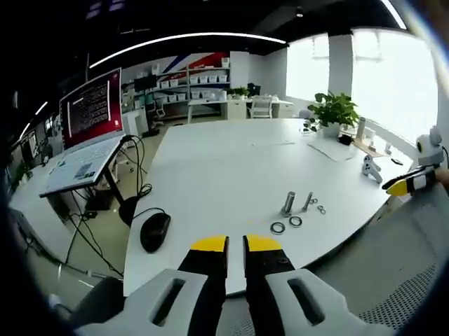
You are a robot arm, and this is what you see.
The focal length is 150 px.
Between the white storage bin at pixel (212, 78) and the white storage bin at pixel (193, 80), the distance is 65.9 cm.
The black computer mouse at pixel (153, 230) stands 3.3 cm high.
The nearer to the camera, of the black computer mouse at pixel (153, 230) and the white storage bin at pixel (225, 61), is the black computer mouse.
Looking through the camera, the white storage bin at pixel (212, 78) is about 442.8 cm away.
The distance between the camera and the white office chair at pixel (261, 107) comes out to 298.1 cm.
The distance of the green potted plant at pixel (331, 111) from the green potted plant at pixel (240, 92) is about 277.8 cm.
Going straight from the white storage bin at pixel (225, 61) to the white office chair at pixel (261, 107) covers 293.6 cm.
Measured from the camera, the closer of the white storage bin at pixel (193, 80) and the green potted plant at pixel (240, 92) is the green potted plant.
